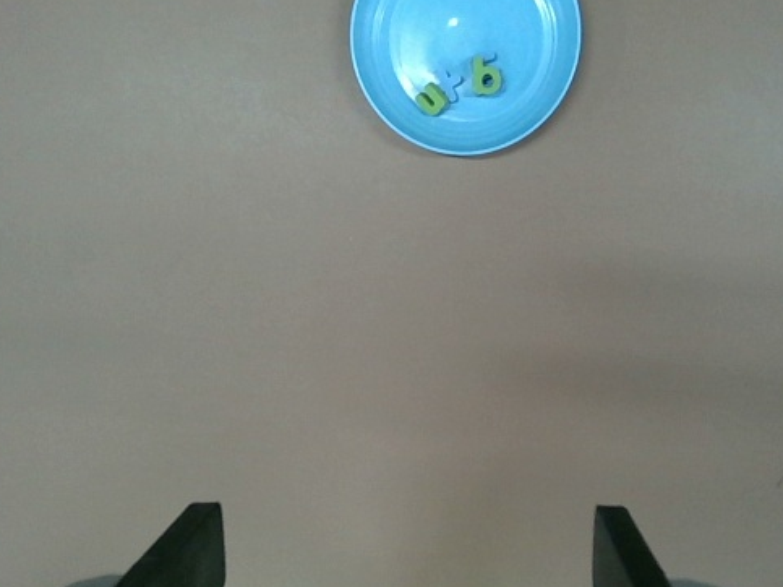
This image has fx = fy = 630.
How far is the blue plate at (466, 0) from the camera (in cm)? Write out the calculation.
Actual size ≈ 19.9 cm
Edges: (350, 34), (581, 34)
Size in the image = 581 - 350 = 231 px
Distance = focal length * actual size / size in the image = 630 * 19.9 / 231 = 54.3 cm
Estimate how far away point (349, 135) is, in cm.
58.3
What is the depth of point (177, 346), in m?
0.628
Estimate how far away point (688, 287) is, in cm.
60.3
